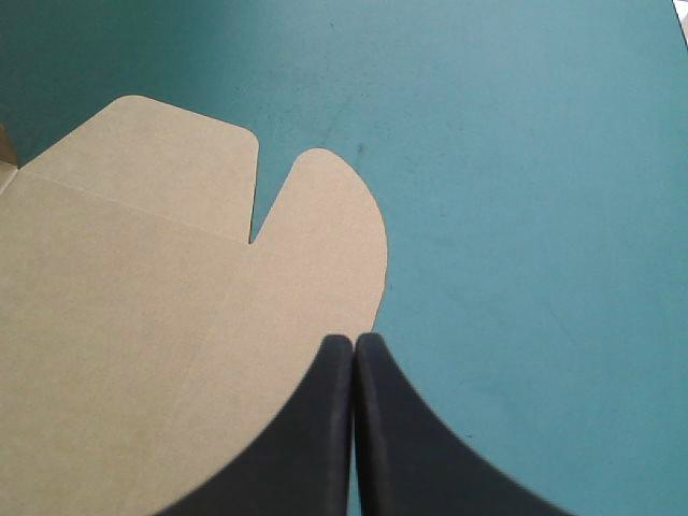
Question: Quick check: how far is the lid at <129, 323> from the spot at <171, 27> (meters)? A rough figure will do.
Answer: ~0.27 m

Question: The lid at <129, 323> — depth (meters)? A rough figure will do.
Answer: I'd say 0.34 m.

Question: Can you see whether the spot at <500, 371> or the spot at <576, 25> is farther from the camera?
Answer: I'd go with the spot at <576, 25>.

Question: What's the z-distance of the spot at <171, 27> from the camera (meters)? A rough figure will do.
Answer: Looks like 0.48 m.

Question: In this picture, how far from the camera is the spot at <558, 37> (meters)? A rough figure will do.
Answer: It's 0.52 m away.

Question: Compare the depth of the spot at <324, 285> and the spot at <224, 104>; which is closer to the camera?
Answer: Pretty sure it's the spot at <324, 285>.

